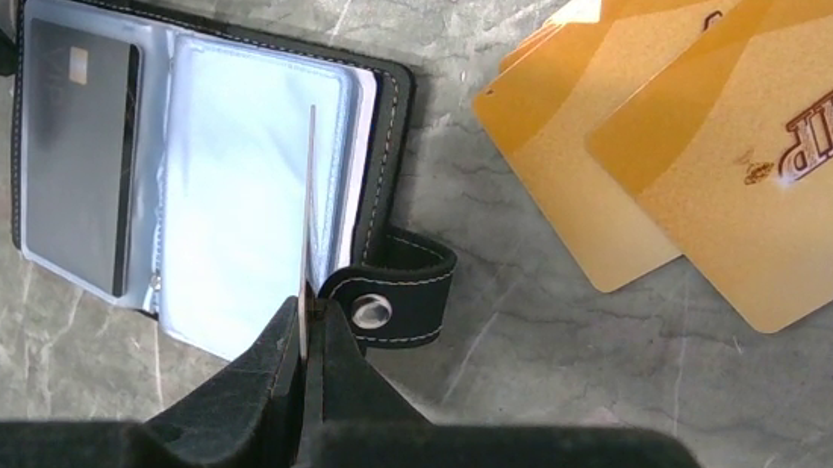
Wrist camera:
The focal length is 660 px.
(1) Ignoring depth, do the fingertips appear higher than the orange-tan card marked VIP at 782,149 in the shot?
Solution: No
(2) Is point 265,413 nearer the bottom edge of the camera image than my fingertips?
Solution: Yes
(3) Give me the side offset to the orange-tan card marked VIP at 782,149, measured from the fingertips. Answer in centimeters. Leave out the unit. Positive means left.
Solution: -9.0
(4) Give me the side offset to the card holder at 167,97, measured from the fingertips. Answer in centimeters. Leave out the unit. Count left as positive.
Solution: 4.6
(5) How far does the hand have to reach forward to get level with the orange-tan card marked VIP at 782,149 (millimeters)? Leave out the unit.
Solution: 10
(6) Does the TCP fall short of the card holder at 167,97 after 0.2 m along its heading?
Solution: No
